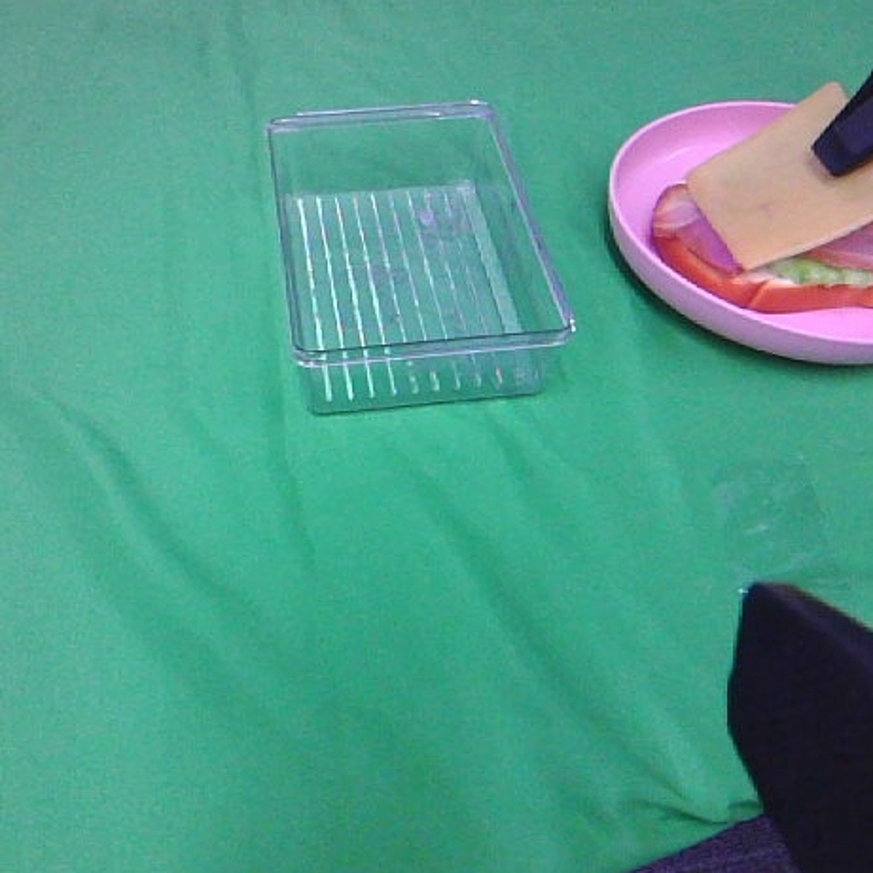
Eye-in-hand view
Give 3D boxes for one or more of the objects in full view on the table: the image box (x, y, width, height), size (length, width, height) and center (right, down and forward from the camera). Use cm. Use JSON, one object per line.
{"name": "clear plastic basket", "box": [267, 100, 307, 313], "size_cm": [19.2, 13.2, 4.8], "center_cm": [-1.7, -10.1, 50.2]}

